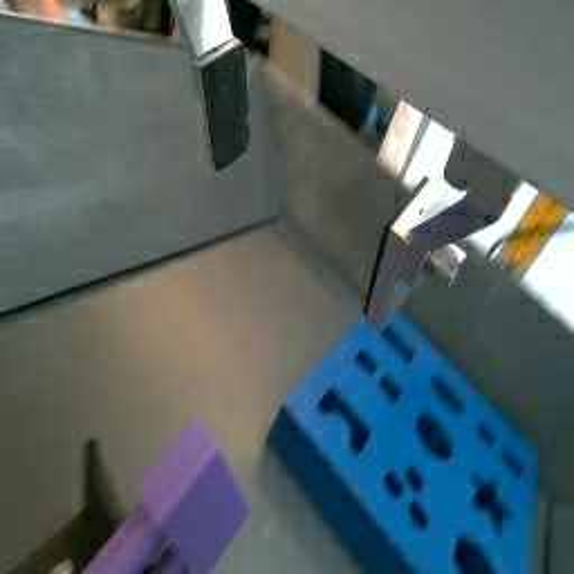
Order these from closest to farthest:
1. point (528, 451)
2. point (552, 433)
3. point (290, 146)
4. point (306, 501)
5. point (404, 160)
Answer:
point (306, 501) < point (528, 451) < point (552, 433) < point (404, 160) < point (290, 146)

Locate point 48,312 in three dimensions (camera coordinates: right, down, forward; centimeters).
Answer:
(-22.9, 1.9, 34.2)

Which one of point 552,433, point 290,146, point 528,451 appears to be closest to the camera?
point 528,451

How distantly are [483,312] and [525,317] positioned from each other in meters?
0.047

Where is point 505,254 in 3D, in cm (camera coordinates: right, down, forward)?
(31.5, -3.4, 48.6)

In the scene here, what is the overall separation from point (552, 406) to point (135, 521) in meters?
0.489

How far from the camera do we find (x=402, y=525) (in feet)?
0.947

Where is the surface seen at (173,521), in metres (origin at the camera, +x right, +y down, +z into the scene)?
(-0.054, 0.088, 0.175)

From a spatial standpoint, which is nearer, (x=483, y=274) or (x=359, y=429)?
(x=359, y=429)

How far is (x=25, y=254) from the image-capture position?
333 millimetres

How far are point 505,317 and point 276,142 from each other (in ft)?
1.321

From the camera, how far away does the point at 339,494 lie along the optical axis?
0.302 metres

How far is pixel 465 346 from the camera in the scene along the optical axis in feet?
1.579

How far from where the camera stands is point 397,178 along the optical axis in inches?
19.99

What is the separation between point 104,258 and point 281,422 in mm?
237

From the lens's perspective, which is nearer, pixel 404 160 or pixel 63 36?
pixel 63 36

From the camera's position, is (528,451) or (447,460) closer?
(447,460)

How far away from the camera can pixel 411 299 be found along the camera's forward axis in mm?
513

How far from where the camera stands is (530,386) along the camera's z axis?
445mm

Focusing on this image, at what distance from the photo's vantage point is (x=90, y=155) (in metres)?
0.384

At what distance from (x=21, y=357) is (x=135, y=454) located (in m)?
0.122

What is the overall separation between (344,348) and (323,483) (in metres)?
0.121

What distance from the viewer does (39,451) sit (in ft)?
0.882
